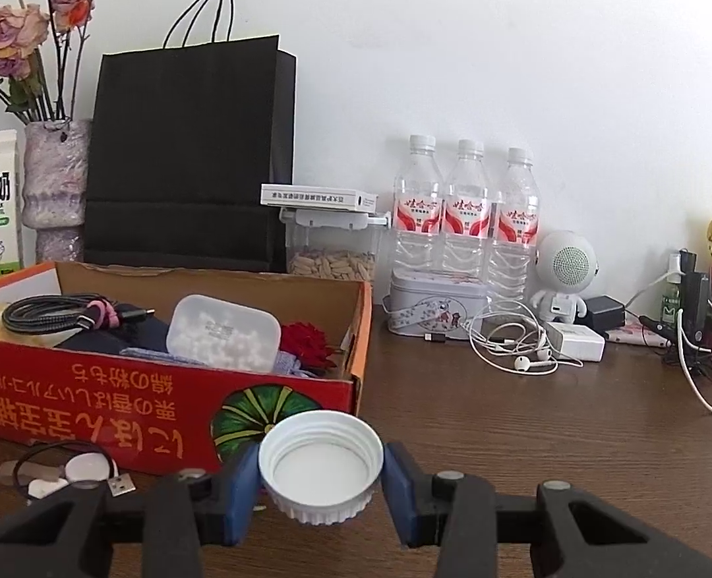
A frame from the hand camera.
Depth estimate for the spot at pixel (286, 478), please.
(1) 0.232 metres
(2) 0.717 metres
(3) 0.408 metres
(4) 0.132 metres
4
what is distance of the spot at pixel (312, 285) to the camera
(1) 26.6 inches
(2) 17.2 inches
2
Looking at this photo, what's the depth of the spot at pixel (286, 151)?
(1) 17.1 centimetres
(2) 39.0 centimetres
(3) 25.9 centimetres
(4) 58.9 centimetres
4
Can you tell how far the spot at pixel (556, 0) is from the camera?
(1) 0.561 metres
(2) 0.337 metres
1
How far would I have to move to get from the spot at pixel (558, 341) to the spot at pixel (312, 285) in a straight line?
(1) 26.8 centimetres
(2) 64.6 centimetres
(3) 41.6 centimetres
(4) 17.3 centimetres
1
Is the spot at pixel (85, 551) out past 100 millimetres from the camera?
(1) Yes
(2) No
2
